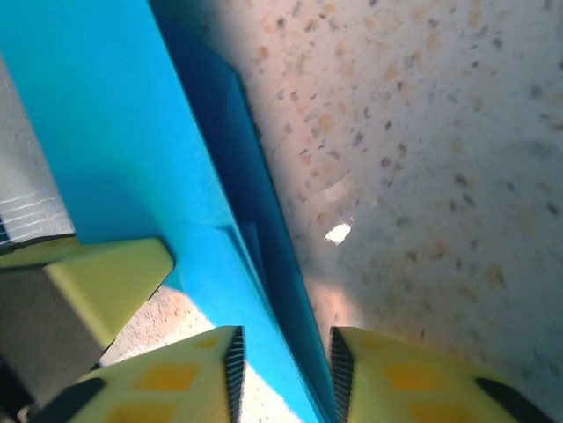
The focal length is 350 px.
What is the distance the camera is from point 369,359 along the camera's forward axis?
6.9cm

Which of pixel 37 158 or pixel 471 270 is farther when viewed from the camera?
pixel 37 158

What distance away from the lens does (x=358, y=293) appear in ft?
0.302

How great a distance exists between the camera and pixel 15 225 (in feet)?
1.607

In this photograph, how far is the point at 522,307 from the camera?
65 millimetres

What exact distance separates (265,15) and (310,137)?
1.20 inches

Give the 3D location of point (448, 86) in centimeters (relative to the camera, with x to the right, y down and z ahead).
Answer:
(2.9, -2.3, 6.0)

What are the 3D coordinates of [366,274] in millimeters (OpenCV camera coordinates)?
(21, 15, 88)

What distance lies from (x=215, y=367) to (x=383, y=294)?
4.4 cm

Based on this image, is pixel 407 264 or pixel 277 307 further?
pixel 277 307

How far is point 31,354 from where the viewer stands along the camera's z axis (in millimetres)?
118

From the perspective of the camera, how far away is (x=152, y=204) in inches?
5.02

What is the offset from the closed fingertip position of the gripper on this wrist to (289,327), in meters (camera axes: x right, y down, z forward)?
(0.001, 0.001, 0.016)

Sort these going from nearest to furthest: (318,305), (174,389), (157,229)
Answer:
1. (174,389)
2. (318,305)
3. (157,229)

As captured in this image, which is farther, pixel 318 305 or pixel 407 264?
pixel 318 305

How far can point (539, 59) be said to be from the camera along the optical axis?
0.168 feet

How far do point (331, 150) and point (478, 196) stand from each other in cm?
3.3

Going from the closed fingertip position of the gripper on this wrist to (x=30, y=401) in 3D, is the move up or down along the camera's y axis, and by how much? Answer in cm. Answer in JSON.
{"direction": "down", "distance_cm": 3.7}

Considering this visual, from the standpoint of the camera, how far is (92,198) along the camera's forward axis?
139 millimetres

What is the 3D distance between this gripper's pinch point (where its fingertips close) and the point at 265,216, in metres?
0.036

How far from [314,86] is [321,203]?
29 millimetres

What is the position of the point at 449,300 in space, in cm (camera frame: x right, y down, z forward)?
(3.6, 1.9, 7.5)

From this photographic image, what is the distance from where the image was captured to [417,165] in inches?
2.72

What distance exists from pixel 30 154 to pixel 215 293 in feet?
0.838

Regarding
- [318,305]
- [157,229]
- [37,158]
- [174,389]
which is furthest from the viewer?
[37,158]

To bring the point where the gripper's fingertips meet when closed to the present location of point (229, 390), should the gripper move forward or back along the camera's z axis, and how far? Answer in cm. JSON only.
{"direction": "back", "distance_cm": 2.0}

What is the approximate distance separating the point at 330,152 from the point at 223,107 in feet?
0.120
